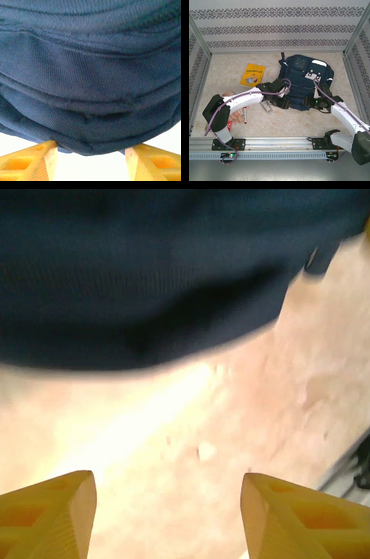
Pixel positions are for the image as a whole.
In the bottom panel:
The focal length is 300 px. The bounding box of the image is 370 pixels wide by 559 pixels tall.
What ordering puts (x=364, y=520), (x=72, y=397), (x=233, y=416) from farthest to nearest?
(x=233, y=416) > (x=72, y=397) > (x=364, y=520)

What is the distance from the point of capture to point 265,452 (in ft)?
0.788

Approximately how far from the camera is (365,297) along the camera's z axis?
0.885 feet

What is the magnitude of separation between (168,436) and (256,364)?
0.270 feet

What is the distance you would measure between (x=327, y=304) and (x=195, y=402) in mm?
139

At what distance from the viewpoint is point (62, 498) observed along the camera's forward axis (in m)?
0.070

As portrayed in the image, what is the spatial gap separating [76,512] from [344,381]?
0.854ft

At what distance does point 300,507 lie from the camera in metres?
0.072

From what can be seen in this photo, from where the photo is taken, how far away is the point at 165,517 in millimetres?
206

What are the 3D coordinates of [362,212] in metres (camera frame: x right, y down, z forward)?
(0.077, -0.071, 0.137)

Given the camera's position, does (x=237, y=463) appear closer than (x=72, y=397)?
No

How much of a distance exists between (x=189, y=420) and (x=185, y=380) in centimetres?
2.8

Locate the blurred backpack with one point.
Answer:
(117,273)

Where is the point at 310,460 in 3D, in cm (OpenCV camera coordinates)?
(10.8, 7.4, 26.6)

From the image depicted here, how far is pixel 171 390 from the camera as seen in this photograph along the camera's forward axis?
0.194 meters

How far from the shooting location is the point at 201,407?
20.6 cm

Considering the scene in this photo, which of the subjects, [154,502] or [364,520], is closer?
[364,520]

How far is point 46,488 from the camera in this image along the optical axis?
76 millimetres
